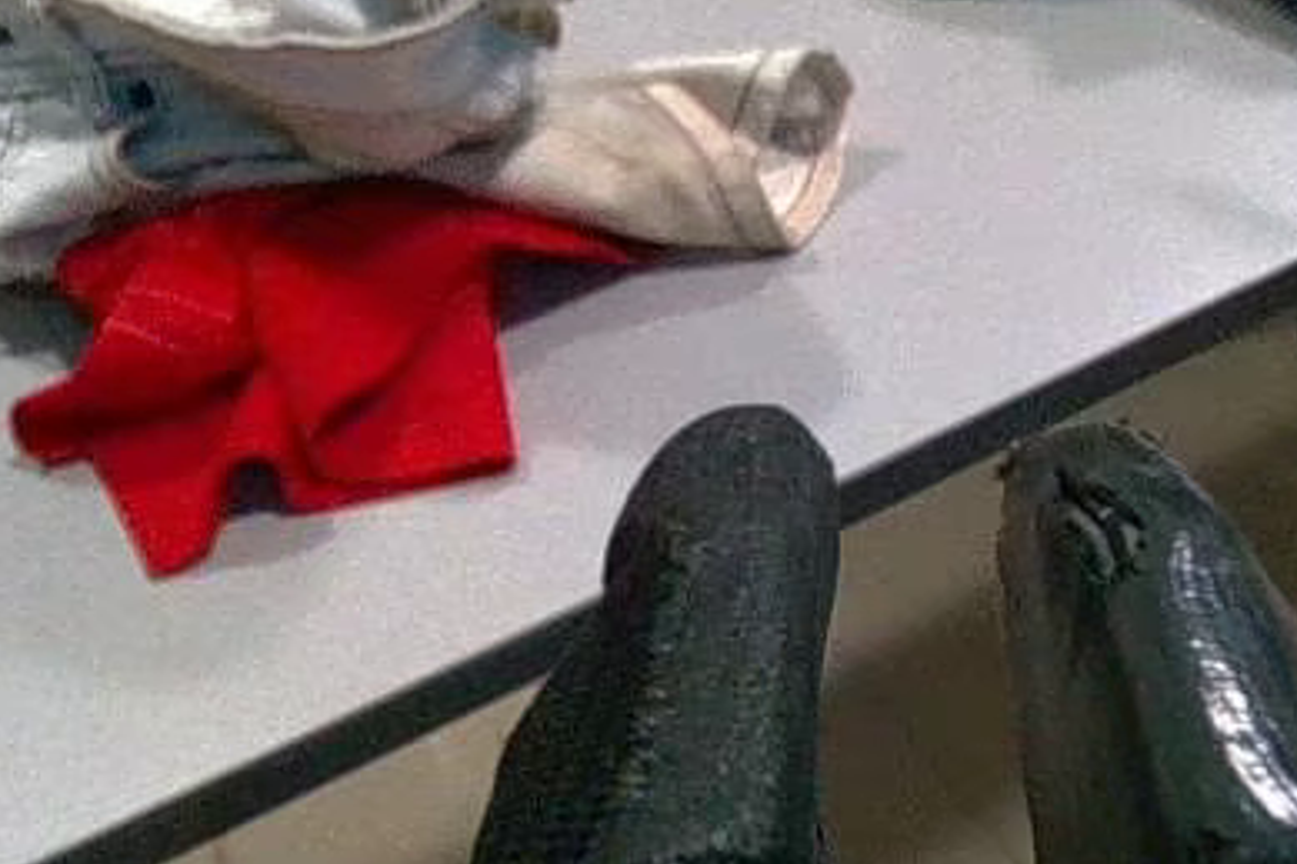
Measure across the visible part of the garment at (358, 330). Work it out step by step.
Real size ≈ 17.5 cm
Opposite edges: (17, 440), (617, 247)
Size in the image = √((617 − 17)² + (440 − 247)²) = 630 px
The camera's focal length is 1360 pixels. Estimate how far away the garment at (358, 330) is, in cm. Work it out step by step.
Depth = focal length × real size / size in the image = 1360 × 17.5 / 630 = 37.8 cm
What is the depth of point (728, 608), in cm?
7.1
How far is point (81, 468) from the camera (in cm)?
37.9
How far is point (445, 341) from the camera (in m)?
0.374
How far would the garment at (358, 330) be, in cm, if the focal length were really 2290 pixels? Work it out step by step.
Depth = focal length × real size / size in the image = 2290 × 17.5 / 630 = 63.6 cm
